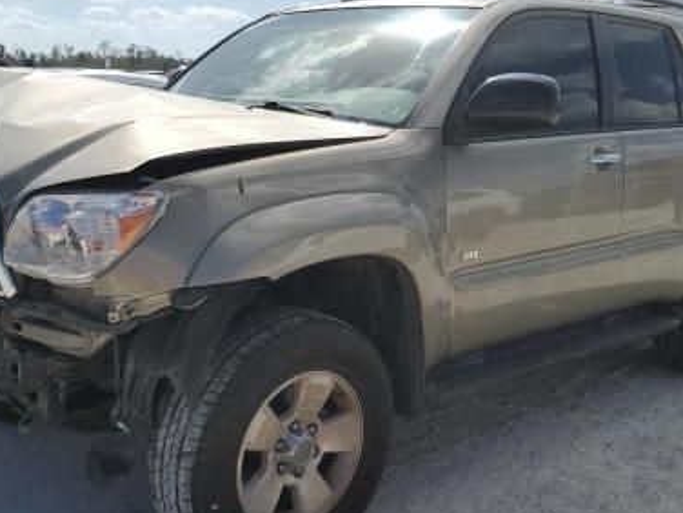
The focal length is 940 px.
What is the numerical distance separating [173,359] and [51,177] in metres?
0.63

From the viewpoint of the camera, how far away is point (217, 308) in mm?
2846

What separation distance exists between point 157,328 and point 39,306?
357mm

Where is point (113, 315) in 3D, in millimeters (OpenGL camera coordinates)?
(-630, -164, -2599)

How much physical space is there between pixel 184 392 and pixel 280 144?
2.67ft

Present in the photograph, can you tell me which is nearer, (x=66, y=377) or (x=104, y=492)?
(x=66, y=377)

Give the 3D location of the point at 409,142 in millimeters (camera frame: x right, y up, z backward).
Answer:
(233, 387, -3242)

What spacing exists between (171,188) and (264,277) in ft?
1.25

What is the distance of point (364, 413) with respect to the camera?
3.13m

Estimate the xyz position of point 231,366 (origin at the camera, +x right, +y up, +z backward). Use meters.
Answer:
(-0.32, -0.32, -2.77)

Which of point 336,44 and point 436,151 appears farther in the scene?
point 336,44

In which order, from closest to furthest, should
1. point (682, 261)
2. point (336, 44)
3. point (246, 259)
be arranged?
point (246, 259), point (336, 44), point (682, 261)

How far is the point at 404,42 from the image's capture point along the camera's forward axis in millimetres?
3692

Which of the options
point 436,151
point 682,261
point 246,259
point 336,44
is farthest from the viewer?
point 682,261

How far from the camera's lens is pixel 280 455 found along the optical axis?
2.96m

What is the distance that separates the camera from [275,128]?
307 cm

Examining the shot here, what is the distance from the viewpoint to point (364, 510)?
324 centimetres

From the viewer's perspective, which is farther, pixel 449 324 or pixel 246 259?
pixel 449 324

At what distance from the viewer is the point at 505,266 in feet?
11.8

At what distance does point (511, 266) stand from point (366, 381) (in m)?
0.86

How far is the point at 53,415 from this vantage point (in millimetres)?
2817

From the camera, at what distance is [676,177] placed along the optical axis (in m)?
4.48

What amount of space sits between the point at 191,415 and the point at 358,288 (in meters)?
0.88
